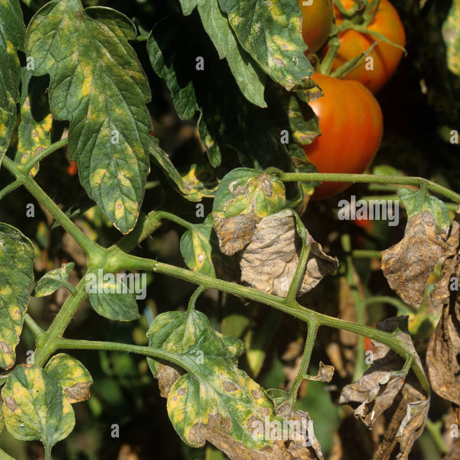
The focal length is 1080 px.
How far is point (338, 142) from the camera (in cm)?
52.5
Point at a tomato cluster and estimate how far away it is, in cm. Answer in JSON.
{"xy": [354, 86], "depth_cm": 53.7}
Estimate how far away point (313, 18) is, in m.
0.507
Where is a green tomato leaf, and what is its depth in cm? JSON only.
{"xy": [97, 100], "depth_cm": 43.9}
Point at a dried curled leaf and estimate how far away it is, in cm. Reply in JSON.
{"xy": [453, 307], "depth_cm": 47.9}
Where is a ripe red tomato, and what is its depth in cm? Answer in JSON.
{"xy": [343, 131], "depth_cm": 52.2}
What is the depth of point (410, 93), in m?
0.623
